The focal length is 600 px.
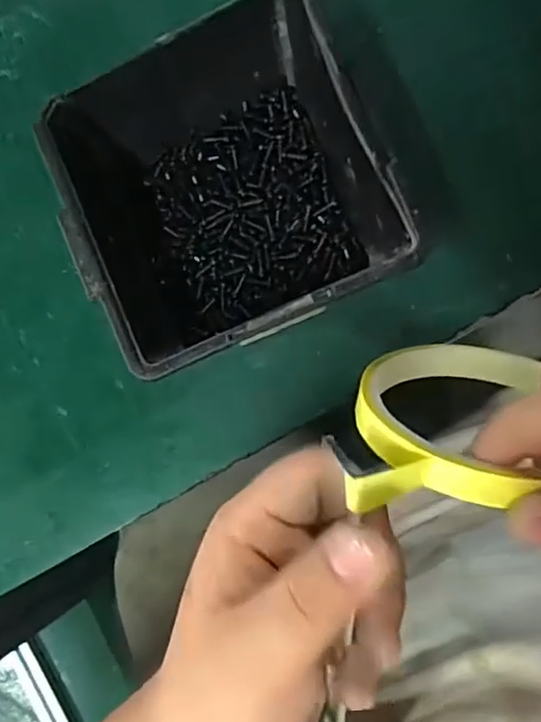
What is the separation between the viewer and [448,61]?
29.2 cm

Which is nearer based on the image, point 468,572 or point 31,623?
point 468,572

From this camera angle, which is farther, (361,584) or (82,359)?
(82,359)

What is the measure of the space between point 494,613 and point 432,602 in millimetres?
27

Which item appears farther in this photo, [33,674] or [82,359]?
[33,674]

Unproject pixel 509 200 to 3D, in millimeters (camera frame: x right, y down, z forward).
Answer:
(107, -71, 286)

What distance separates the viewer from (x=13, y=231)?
11.87 inches

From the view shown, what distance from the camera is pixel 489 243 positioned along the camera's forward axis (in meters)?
0.282

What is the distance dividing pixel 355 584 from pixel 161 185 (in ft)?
0.659

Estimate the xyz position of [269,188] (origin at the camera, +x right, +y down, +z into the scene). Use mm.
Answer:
(-1, -76, 278)

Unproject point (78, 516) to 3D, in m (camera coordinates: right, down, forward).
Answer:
(-0.094, 0.076, 0.284)

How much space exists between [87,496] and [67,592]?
0.294 m

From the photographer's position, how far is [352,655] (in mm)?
196

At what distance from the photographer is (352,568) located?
157 mm

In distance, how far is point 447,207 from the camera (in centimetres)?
28.7

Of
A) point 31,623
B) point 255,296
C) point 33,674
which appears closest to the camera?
point 255,296

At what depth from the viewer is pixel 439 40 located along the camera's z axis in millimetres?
292

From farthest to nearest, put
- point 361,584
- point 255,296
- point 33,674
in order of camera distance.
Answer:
point 33,674, point 255,296, point 361,584

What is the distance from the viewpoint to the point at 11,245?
0.301 metres

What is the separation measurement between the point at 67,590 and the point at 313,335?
38.8cm

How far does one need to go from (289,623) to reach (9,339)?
0.209 meters

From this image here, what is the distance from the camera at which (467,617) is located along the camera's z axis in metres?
0.268

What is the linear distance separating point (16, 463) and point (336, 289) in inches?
7.16
